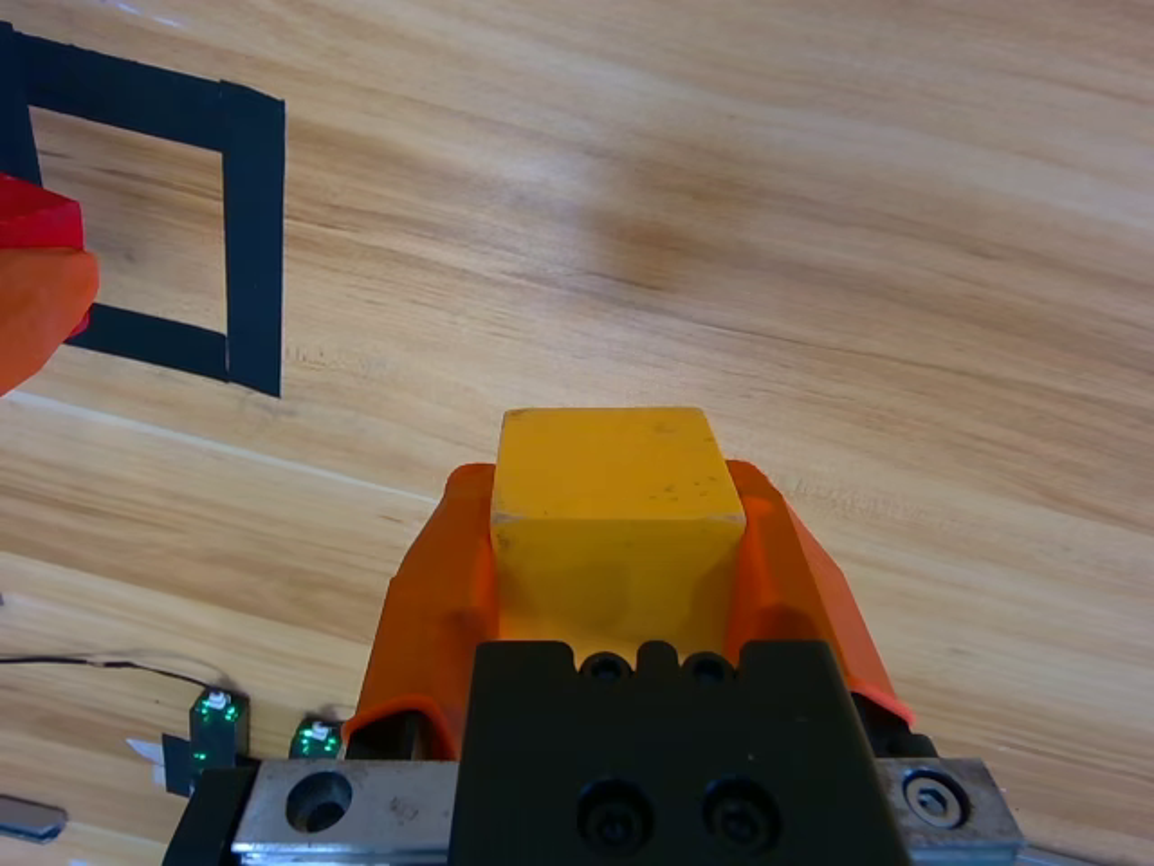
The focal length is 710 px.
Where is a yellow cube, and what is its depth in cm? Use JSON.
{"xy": [613, 507], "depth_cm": 12.0}
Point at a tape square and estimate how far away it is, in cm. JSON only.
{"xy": [255, 237], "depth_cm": 23.0}
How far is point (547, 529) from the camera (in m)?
0.119
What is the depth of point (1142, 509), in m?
0.243
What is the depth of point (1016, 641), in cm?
27.9
